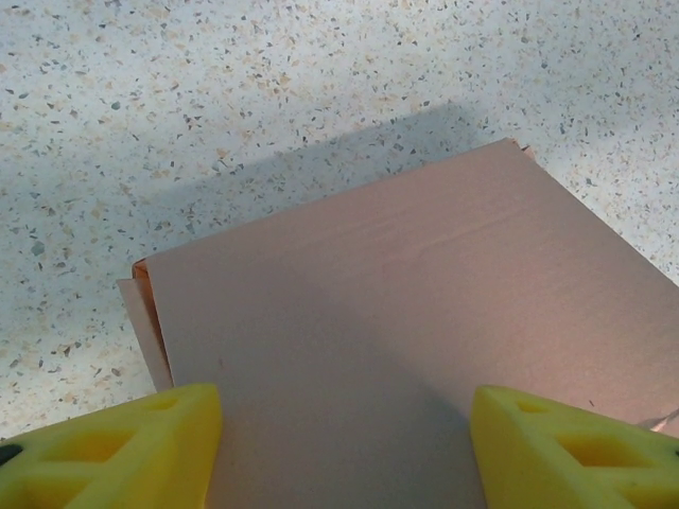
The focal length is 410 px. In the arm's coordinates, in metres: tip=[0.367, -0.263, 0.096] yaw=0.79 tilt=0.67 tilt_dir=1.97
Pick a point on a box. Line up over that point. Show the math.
Box: at (347, 317)
Spot straight below the gripper: (339, 401)
Offset right in the image ~ 0.006 m
Offset up in the image ~ 0.020 m
Image right, in the arm's axes = (cos(yaw), sin(yaw)) = (cos(0.79), sin(0.79)) = (0.704, 0.710)
Image up, in the arm's axes = (-sin(yaw), cos(yaw)) = (-0.710, 0.704)
Move = offset right * image right + offset up * image up = 0.006 * (0.704, 0.710) + 0.020 * (-0.710, 0.704) = (-0.010, 0.018) m
Target = tip + move = (0.367, -0.263) + (-0.010, 0.018) = (0.357, -0.245) m
Distance to move = sqrt((-0.010)**2 + 0.018**2) = 0.021 m
Lined up before the move (within 0.02 m)? 0.021 >= 0.02, so no
